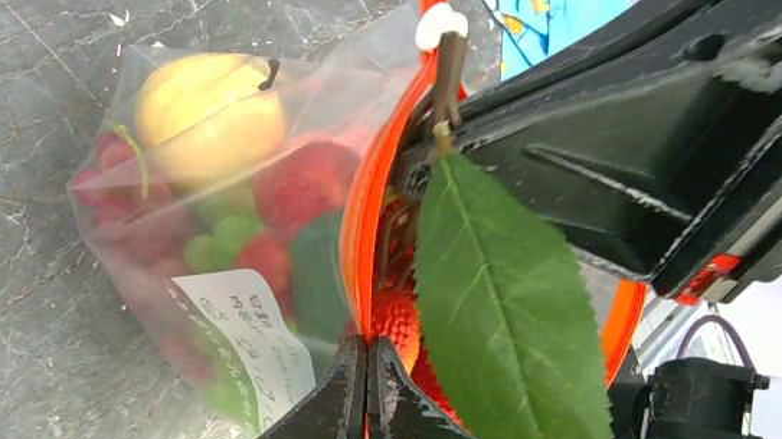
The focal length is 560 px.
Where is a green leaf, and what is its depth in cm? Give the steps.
Location: (511, 318)
Opposite edges: (419, 320), (589, 298)
Span in the image = sqrt((589 - 419)^2 + (320 - 298)^2) = 171 px
True span ≈ 3.7 cm
Distance from the camera = focal length * true span / span in the image = 560 * 3.7 / 171 = 12.1 cm
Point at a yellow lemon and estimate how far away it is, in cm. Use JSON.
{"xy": [209, 110], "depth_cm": 27.7}
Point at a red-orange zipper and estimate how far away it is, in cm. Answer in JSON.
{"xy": [365, 232], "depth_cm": 15.0}
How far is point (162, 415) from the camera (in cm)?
30.9
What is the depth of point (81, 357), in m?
0.29
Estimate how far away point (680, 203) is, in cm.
15.3
